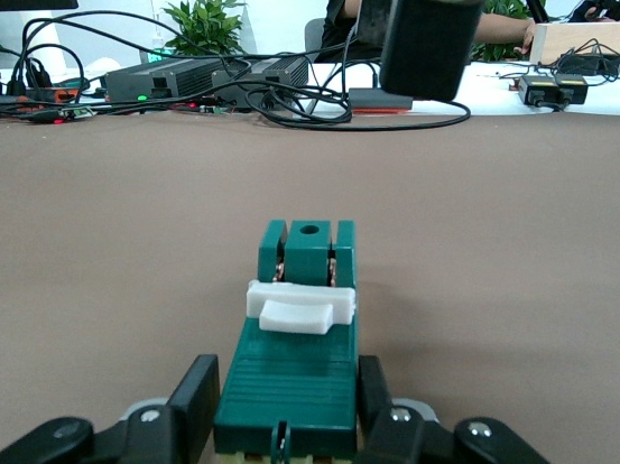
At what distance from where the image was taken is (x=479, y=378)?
17.6cm

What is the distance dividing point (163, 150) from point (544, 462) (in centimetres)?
46.1

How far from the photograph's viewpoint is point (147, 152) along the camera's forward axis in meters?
0.477

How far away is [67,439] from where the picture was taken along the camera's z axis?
0.104 metres

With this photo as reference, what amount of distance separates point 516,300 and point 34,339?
0.788ft

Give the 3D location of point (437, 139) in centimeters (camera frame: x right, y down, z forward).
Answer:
(14.3, -10.4, 48.4)

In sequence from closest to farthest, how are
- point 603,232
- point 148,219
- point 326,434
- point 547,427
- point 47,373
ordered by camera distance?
point 326,434
point 547,427
point 47,373
point 603,232
point 148,219

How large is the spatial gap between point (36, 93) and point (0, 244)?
0.538 m

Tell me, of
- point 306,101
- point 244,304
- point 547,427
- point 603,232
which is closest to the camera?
point 547,427

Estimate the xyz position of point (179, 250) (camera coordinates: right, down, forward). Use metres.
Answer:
(-0.084, 0.012, 0.283)

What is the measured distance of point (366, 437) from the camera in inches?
4.92

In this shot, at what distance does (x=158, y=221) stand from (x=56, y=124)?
1.320 ft

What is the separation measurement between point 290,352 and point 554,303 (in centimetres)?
14.8

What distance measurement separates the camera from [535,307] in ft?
0.704

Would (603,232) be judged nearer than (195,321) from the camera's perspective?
No

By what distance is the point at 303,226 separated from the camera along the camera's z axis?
199mm

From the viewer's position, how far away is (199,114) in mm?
629

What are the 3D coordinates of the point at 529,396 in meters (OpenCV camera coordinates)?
(0.086, 0.065, 0.167)

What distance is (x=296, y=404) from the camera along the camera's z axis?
0.133 meters

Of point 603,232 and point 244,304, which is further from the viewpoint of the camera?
point 603,232

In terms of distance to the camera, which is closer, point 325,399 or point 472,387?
point 325,399

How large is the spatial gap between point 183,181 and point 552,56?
1037 millimetres

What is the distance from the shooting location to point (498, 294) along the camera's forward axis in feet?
0.743
